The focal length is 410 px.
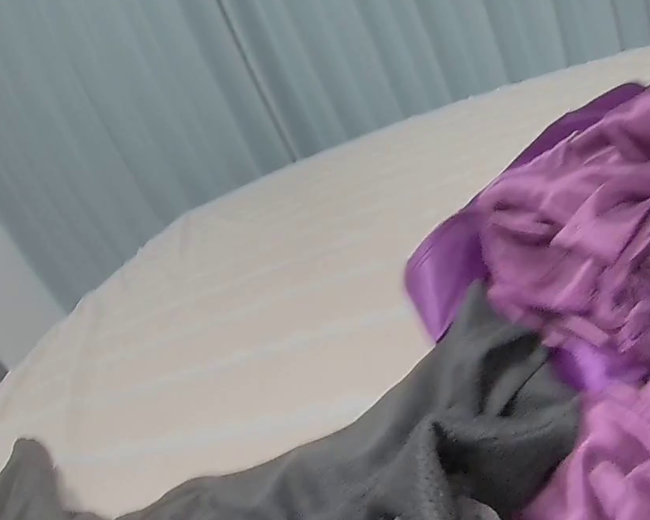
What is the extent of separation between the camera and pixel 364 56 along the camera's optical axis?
1.277 meters

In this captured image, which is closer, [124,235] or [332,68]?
[332,68]

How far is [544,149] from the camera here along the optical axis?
0.226 metres

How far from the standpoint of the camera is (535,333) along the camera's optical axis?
0.443 feet

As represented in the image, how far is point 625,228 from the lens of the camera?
4.54 inches

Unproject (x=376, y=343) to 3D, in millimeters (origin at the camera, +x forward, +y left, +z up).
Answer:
(249, -31, -51)

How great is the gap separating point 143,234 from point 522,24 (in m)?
1.698

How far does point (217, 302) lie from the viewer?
0.456 metres

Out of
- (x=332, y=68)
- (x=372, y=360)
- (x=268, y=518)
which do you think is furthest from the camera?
(x=332, y=68)

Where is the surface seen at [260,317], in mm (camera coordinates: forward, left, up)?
(367, 58, -50)

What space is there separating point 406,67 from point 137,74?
100.0 centimetres

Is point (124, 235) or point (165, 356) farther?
point (124, 235)

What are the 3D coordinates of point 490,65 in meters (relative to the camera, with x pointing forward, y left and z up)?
(1.185, -0.501, 0.641)

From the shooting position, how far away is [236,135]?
4.960 feet

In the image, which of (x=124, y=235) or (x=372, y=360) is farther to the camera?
(x=124, y=235)

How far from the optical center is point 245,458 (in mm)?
216

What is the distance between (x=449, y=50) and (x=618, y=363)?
4.359ft

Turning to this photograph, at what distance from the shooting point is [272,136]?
1481mm

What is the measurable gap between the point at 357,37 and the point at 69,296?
195.8 centimetres

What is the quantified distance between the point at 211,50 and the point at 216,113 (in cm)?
22.2

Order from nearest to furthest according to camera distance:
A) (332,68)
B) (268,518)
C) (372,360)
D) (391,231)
(268,518)
(372,360)
(391,231)
(332,68)

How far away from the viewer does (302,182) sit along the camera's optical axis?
844 millimetres

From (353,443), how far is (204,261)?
537 millimetres
